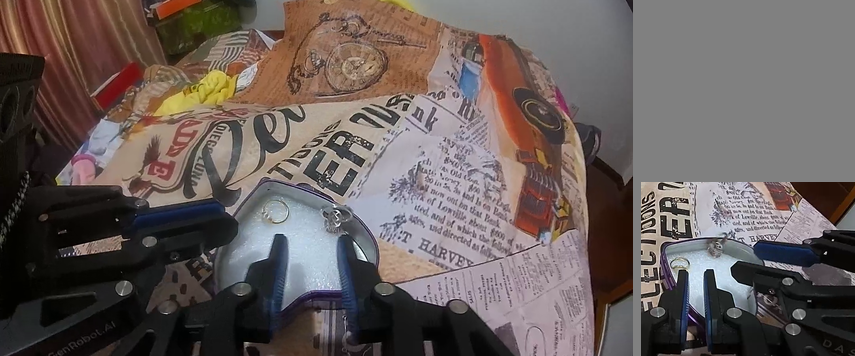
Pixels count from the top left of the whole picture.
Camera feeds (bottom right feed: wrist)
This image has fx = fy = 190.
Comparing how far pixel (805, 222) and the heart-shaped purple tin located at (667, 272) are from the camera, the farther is pixel (805, 222).
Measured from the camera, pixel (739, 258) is 8.1 inches away.
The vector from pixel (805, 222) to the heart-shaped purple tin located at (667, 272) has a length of 10.4 inches.
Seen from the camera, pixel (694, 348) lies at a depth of 5.9 inches.
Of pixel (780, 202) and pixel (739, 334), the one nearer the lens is pixel (739, 334).
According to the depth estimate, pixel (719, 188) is 11.1 inches from the camera.
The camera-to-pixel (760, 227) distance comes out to 10.8 inches.
